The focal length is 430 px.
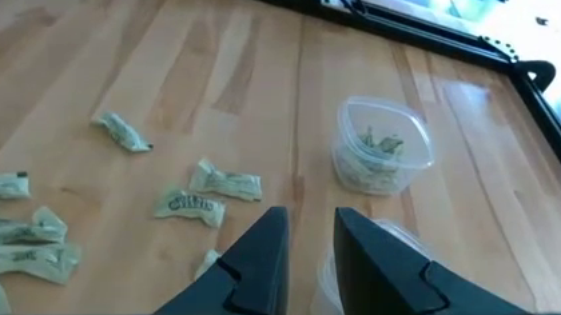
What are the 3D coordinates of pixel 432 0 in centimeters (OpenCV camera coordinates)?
(121.6, -125.9, 347.9)

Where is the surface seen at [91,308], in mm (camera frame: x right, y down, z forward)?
(-116, 93, 265)

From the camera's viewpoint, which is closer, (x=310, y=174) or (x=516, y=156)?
(x=310, y=174)

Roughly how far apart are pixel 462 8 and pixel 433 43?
10.820ft

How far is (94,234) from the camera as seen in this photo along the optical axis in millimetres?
301

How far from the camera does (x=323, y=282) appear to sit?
26.9cm

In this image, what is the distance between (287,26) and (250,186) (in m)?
0.327

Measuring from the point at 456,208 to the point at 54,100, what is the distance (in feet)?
1.277

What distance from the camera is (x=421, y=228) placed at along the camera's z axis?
39.5 cm

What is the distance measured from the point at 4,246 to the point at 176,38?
0.318m

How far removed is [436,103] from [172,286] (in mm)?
422

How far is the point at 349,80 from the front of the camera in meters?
0.551

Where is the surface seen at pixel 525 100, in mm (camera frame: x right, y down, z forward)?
(366, -85, 647)

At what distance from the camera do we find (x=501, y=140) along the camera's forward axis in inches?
21.56

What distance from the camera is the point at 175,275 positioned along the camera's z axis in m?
0.297

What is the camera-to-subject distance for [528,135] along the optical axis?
0.576 metres

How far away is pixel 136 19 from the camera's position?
515 millimetres

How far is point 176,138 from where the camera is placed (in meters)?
0.392

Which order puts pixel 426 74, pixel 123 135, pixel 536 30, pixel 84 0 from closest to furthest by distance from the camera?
1. pixel 123 135
2. pixel 84 0
3. pixel 426 74
4. pixel 536 30

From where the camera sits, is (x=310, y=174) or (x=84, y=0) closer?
(x=310, y=174)

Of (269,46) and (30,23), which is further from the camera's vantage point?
(269,46)

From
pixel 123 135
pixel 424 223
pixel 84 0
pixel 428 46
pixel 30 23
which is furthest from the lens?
pixel 428 46

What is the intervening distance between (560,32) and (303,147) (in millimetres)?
4182
